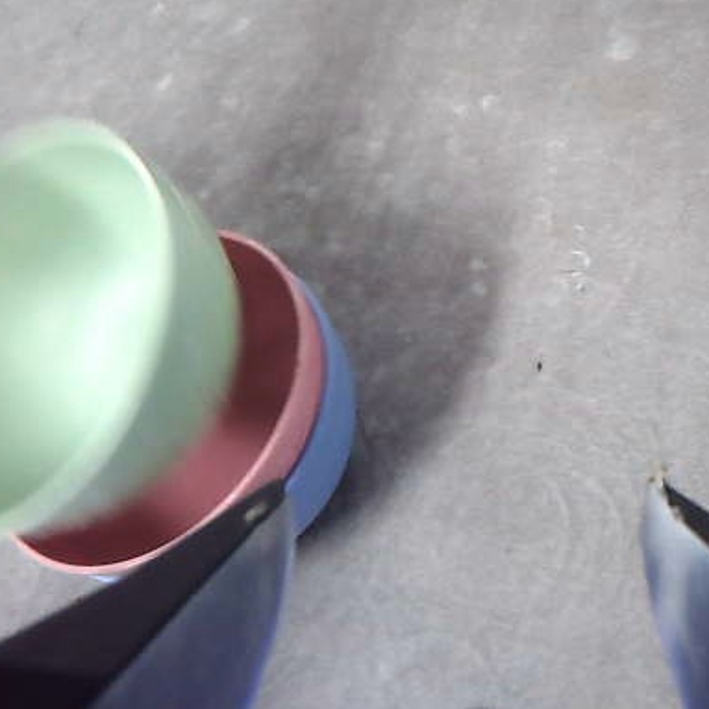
> How far is it from the fingertips to the red bowl @ (261, 397)? Reply in plain English.
202 millimetres from the fingertips.
> What lateral correction lines the TCP up with the green bowl @ (36, 326)? Reply in plain English.
171 millimetres left, more or less.
> Would a 100 millimetres advance of the TCP along its approach vector fall short of the green bowl @ (36, 326)? (yes/no)
yes
